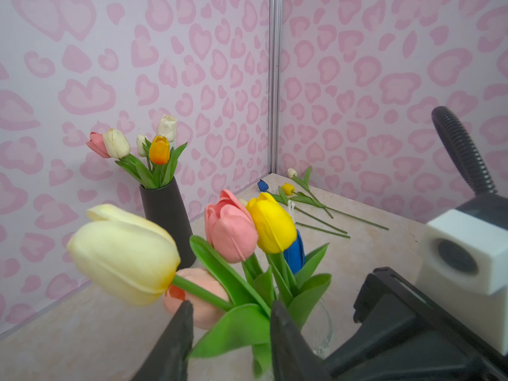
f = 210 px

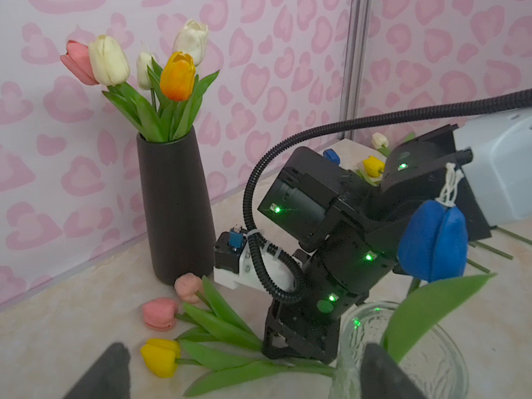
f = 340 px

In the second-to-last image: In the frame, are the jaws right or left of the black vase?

right

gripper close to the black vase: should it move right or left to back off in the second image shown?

right

